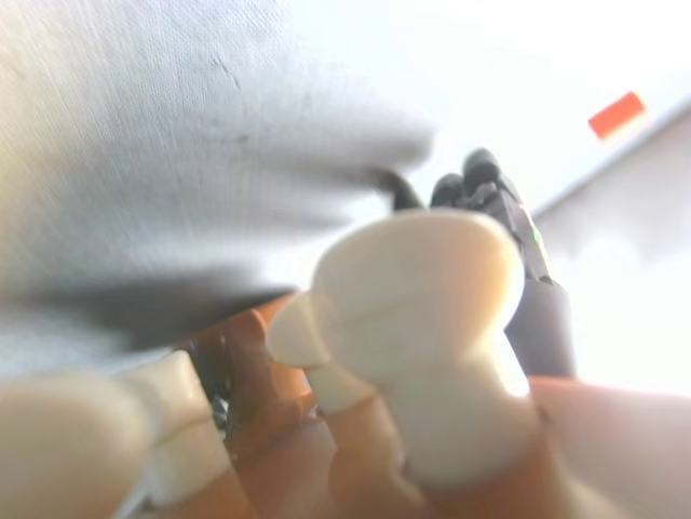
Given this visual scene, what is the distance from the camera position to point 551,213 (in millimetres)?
432

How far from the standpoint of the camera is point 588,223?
0.397 meters

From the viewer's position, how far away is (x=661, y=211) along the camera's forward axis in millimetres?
336

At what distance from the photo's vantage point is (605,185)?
0.370 meters

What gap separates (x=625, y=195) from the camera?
0.356 m

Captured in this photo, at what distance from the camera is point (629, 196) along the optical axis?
1.160 feet

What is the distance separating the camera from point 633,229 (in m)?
0.363

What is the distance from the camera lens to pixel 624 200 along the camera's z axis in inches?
14.13

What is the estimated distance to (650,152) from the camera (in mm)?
326
